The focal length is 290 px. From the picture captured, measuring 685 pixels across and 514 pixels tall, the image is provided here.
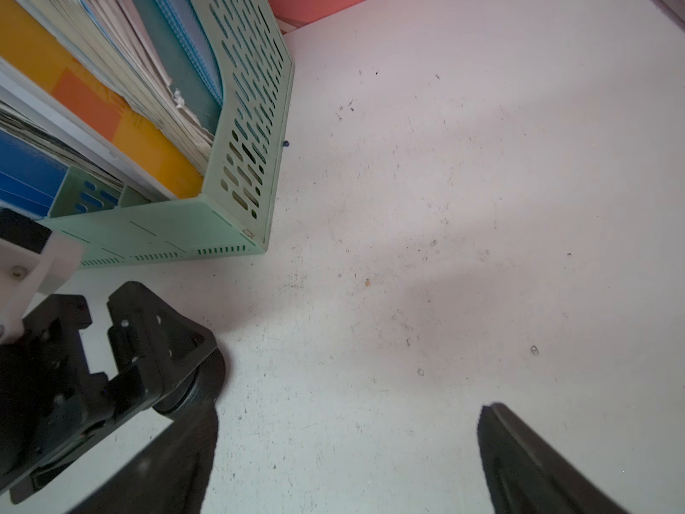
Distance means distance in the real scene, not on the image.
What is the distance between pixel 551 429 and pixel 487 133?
0.746ft

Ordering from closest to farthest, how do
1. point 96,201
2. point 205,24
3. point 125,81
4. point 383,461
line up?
1. point 125,81
2. point 383,461
3. point 205,24
4. point 96,201

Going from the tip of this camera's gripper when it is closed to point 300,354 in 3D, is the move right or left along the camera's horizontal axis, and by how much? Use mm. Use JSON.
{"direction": "left", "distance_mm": 39}

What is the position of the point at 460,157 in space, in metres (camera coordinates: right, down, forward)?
(0.111, -0.086, 0.264)

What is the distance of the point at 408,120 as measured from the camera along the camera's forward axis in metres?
0.30

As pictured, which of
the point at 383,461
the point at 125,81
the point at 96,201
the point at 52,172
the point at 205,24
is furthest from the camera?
the point at 96,201

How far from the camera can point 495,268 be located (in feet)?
0.72

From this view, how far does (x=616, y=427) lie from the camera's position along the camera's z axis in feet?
0.54

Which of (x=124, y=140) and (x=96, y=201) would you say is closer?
(x=124, y=140)

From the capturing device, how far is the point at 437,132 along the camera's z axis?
0.924 feet

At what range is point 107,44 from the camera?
0.16 meters

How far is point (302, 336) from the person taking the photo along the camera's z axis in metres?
0.25

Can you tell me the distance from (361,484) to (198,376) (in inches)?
5.67

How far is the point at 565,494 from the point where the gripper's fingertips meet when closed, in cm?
5.6

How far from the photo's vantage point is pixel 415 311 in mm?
225

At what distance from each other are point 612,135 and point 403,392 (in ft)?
0.85

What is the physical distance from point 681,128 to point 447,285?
0.22 meters

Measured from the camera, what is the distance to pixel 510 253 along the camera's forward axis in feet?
0.72

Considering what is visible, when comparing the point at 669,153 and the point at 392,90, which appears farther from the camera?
the point at 392,90

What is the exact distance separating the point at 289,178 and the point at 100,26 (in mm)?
179

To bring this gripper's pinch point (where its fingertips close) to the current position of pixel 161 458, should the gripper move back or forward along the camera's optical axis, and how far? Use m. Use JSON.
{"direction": "back", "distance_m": 0.023}

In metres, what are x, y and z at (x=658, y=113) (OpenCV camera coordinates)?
(0.260, -0.109, 0.225)

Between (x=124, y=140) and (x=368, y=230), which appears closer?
(x=124, y=140)

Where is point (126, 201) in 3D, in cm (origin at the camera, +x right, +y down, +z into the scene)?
(-17.6, -4.2, 24.2)

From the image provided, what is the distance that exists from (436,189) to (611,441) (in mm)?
199

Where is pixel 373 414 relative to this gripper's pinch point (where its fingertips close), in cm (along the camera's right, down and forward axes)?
(1.8, 5.6, 11.3)

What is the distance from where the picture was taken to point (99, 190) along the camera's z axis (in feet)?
1.00
